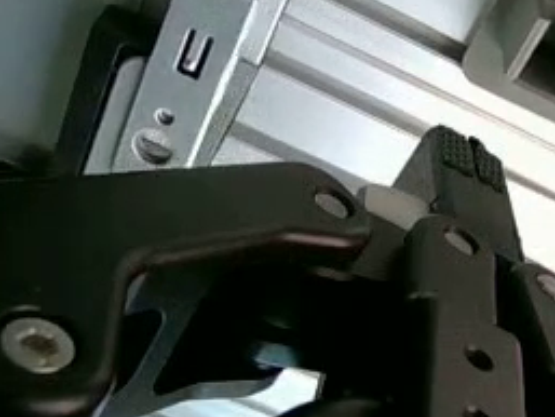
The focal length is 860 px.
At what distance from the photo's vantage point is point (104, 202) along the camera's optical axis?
0.317 feet

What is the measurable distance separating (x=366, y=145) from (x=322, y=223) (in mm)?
286

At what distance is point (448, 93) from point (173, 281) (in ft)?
0.970

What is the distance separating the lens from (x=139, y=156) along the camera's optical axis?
211mm

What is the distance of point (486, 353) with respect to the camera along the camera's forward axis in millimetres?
94

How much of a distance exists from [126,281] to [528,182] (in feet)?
1.078

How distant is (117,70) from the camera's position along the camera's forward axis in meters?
0.202

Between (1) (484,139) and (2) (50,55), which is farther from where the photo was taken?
(1) (484,139)

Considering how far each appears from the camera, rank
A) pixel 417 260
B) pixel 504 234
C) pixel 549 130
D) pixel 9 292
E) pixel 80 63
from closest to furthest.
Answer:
pixel 9 292 → pixel 417 260 → pixel 504 234 → pixel 80 63 → pixel 549 130

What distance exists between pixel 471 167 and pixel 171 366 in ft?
0.235

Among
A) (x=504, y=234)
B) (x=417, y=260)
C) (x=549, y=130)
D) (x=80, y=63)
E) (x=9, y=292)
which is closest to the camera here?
(x=9, y=292)

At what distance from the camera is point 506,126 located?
375 mm

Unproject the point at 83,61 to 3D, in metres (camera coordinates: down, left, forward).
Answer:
(-0.034, 0.044, 0.206)

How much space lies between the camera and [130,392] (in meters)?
0.098

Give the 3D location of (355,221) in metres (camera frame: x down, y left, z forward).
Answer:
(0.002, -0.011, 0.115)

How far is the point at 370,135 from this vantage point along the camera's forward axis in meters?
0.390

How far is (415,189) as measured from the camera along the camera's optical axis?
154 mm

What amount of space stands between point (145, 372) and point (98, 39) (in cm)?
12.0

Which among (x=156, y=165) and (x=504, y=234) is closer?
(x=504, y=234)

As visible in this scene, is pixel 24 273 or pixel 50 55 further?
pixel 50 55

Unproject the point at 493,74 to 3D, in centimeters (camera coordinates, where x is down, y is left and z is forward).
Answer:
(-5.7, -9.2, 35.8)

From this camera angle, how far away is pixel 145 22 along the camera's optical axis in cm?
20.5
